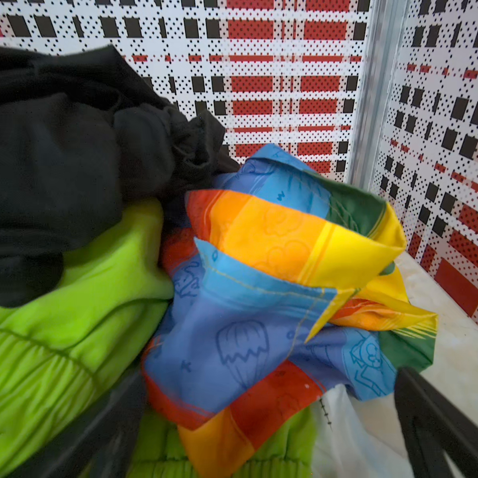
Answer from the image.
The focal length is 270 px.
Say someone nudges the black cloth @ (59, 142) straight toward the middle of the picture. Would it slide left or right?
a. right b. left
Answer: a.
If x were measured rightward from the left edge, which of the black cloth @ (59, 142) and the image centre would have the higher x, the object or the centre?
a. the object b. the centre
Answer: b.
